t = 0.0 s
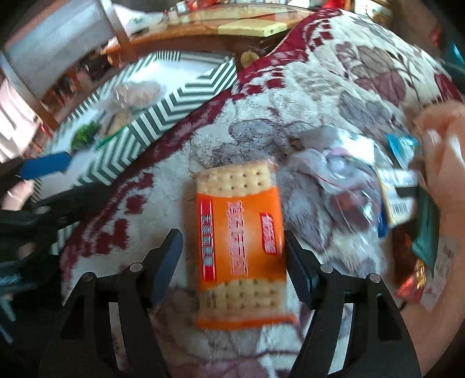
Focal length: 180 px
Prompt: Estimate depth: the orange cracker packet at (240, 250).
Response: 10.0 cm

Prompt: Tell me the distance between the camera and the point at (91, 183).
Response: 8.3 cm

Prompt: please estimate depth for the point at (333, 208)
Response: 11.4 cm

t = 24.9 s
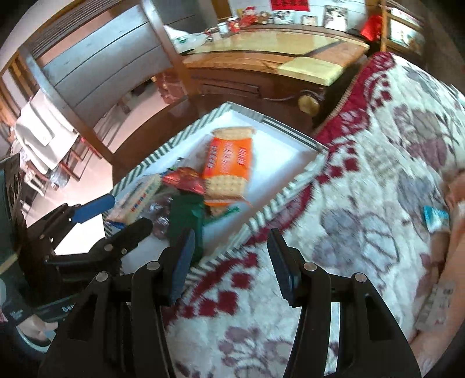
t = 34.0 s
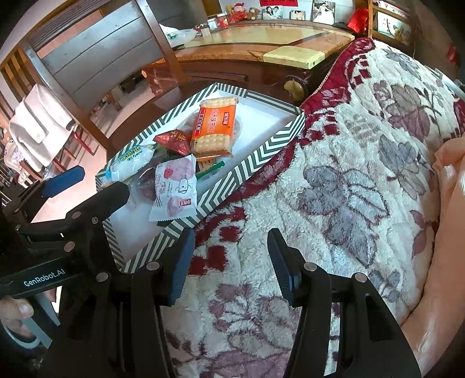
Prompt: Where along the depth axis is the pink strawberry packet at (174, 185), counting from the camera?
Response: 18.9 cm

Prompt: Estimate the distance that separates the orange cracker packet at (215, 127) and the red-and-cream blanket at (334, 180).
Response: 17.6 cm

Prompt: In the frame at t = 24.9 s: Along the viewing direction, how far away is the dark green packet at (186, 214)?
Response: 21.0 cm

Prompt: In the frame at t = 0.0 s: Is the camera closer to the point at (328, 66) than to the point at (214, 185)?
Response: no

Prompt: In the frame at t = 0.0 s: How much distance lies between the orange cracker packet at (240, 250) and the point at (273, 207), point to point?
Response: 3.3 cm

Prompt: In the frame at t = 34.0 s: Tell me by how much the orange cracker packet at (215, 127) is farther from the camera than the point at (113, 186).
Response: 12.4 cm

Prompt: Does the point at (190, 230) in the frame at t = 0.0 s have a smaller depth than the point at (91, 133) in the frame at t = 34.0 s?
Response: yes

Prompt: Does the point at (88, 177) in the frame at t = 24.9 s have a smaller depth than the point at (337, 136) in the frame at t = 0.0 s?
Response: no

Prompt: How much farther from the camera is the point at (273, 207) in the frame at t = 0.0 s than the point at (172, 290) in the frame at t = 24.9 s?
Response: 4.1 cm

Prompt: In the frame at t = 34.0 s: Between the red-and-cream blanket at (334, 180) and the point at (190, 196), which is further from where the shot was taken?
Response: the red-and-cream blanket at (334, 180)

